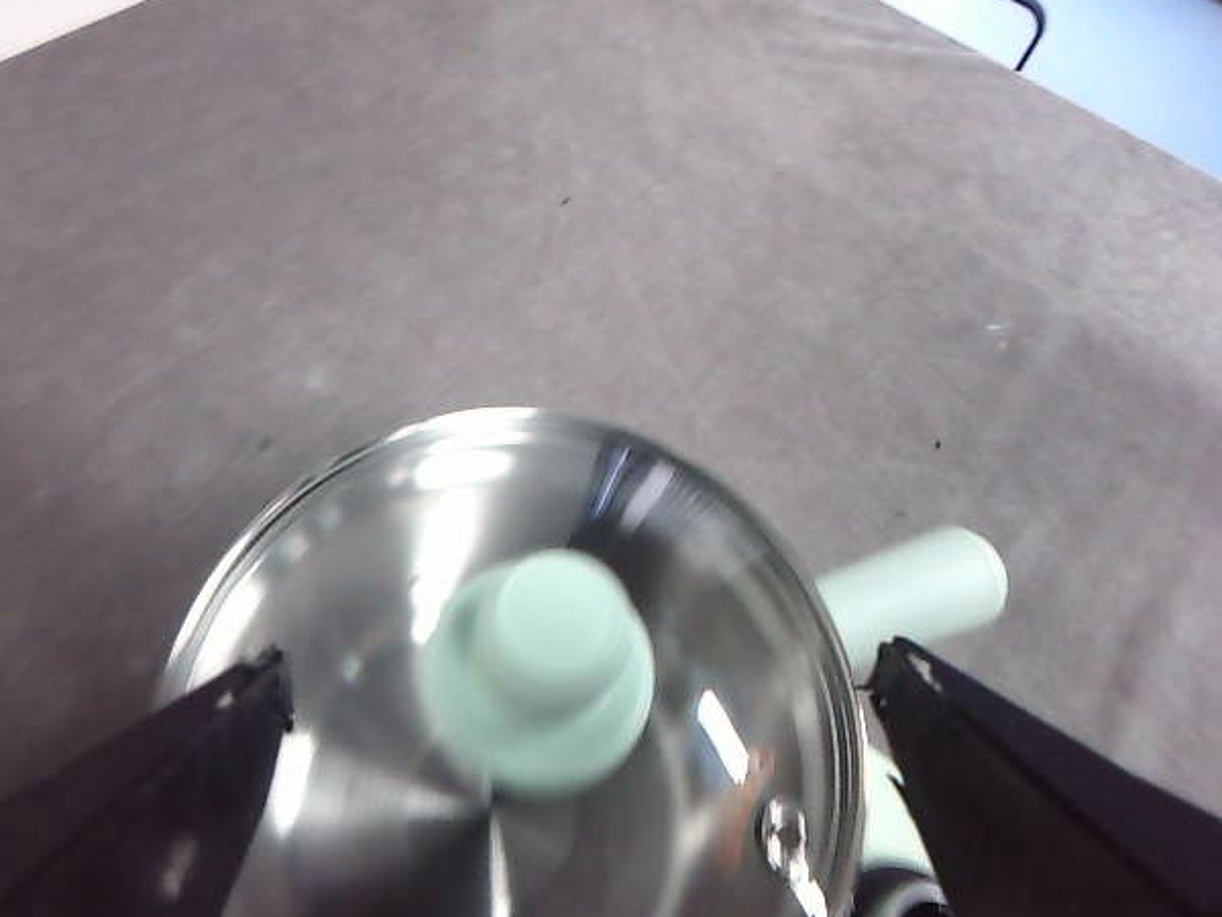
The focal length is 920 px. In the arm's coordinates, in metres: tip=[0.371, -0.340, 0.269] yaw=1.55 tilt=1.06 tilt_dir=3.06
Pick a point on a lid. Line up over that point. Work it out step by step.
Lid: pixel (404, 854)
Where the gripper would land: (547, 860)
Offset right in the image ≈ -0.028 m
Offset up in the image ≈ 0.000 m
Image right, in the arm's axes = (cos(yaw), sin(yaw)) = (cos(1.55), sin(1.55)) = (0.021, 1.000)
Image up, in the arm's axes = (-sin(yaw), cos(yaw)) = (-1.000, 0.021)
Move = offset right × image right + offset up × image up = -0.028 × (0.021, 1.000) + 0.000 × (-1.000, 0.021) = (-0.001, -0.028) m
Goal = tip + move = (0.371, -0.340) + (-0.001, -0.028) = (0.370, -0.368) m
Distance to move = √((-0.001)² + (-0.028)²) = 0.028 m
Lined up to begin with (within 0.02 m)? 0.028 ≥ 0.02, so no
